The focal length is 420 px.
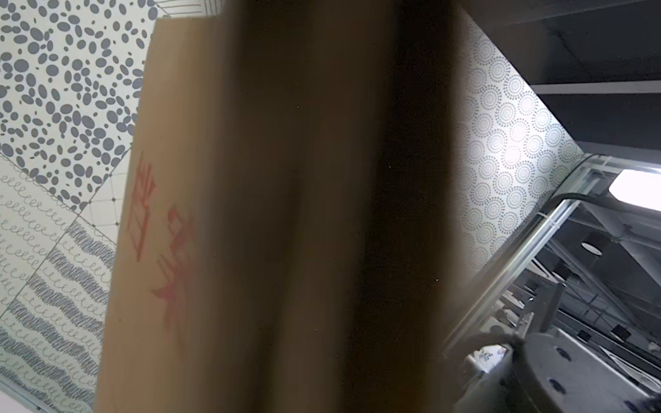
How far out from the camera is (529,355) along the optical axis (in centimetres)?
22.2

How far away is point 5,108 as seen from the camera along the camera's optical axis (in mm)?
563

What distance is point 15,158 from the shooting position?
0.584m

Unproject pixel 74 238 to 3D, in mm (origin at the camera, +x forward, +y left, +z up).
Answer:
(646, 431, -54)

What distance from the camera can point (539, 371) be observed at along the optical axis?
8.44 inches

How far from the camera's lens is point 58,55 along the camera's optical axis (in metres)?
0.575

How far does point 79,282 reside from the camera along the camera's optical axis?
0.665 m

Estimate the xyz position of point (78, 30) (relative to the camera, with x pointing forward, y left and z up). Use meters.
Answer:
(0.577, 0.392, 0.259)

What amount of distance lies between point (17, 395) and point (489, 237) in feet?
2.911

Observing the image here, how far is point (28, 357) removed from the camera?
0.664 meters

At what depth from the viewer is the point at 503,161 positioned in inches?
35.58

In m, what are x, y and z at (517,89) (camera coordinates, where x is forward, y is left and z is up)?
(0.873, -0.320, 0.202)

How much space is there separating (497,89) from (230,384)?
879mm

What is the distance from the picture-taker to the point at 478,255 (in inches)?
36.96

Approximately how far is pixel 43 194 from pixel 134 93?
220mm
